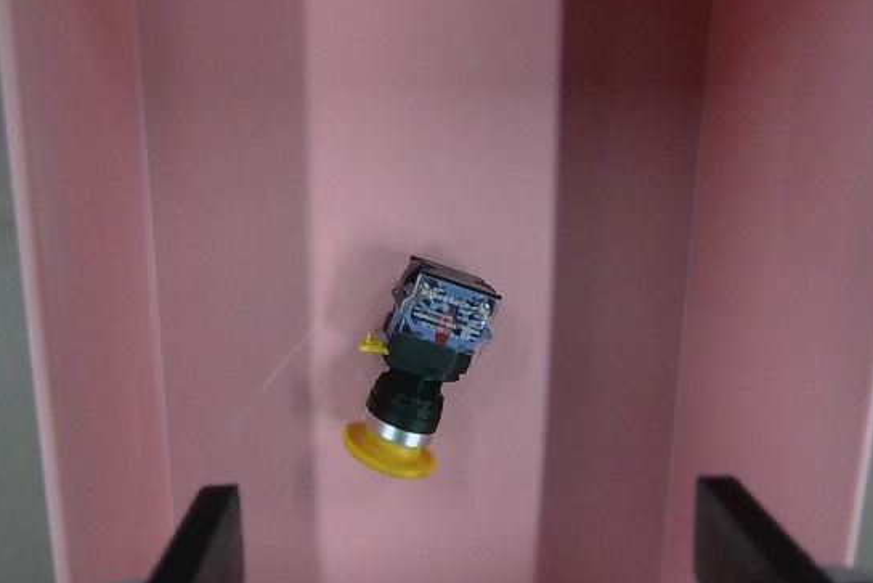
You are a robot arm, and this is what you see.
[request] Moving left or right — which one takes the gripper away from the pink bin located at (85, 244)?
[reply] right
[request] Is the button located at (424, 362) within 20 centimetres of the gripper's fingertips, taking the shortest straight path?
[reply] yep
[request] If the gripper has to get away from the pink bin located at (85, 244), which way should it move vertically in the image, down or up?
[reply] down
